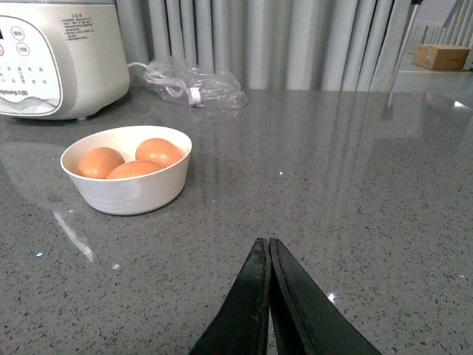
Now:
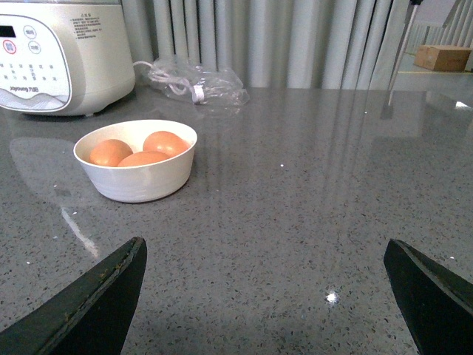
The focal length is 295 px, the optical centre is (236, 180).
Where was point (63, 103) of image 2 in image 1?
[54, 107]
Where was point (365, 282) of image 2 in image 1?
[370, 304]
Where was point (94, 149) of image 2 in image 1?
[83, 159]
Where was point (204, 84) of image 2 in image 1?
[200, 86]
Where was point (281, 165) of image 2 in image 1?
[280, 173]
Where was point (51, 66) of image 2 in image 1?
[40, 69]
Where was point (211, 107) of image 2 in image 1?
[207, 110]
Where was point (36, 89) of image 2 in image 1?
[25, 93]
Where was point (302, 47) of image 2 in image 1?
[301, 48]
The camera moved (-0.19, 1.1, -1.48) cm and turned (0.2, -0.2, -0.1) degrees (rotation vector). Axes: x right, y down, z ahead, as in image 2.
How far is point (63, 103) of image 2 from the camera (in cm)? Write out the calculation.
In image 1: (54, 107)
Lens distortion: small
With the camera's turn undone = (54, 107) rotated by (-0.2, 0.2, 0.1) degrees = (56, 108)
Disparity in x = 56 - 63 = -7 px, too small to triangulate
Estimated depth ≈ 44.6 cm
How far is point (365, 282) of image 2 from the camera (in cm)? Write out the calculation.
In image 1: (370, 304)
Lens distortion: small
With the camera's turn undone = (370, 304) rotated by (-0.2, 0.2, 0.1) degrees = (371, 306)
Disparity in y = 306 - 282 = 24 px
Pixels from centre = 306 - 180 = 126 px
Depth = (focal length * move down - pixels from centre * move ahead) / disparity = (295 * 1.1 - 126 * (-1.48)) / 24 = (324.5 - (-186.48)) / 24 = 510.98 / 24 = 21.3 cm
